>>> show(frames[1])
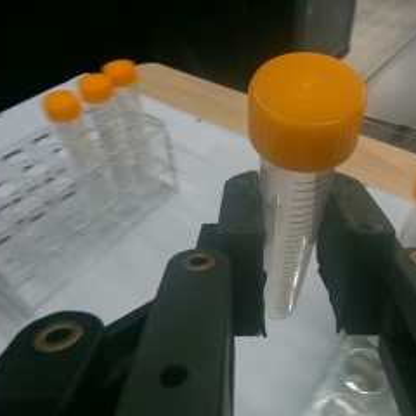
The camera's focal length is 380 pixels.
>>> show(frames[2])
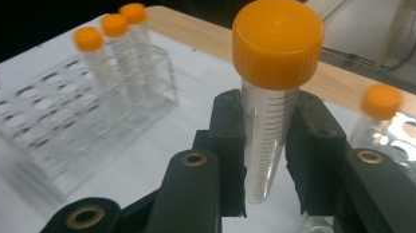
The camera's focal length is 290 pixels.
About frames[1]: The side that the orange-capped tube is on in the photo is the right.
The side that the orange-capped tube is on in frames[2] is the right.
